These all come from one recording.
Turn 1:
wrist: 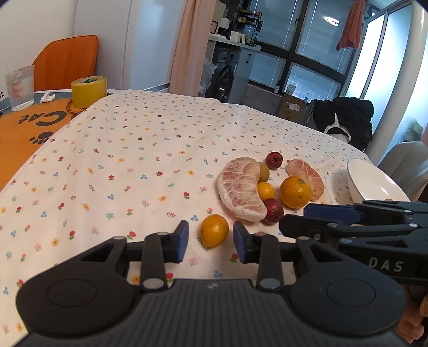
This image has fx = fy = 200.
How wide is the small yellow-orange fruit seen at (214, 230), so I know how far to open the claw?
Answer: 2.7 centimeters.
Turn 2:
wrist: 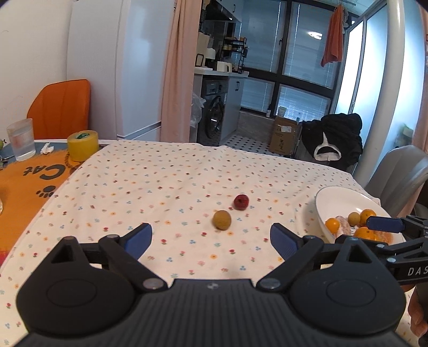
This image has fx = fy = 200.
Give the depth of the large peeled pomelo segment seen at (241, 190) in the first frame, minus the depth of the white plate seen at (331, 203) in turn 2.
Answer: -12.8 centimeters.
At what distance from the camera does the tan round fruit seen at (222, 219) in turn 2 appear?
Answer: 26.7 centimeters.
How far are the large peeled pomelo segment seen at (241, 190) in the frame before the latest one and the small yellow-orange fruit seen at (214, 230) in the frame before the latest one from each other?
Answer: 5.9 centimeters.
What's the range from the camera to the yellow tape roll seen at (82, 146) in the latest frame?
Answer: 37.0 centimeters.
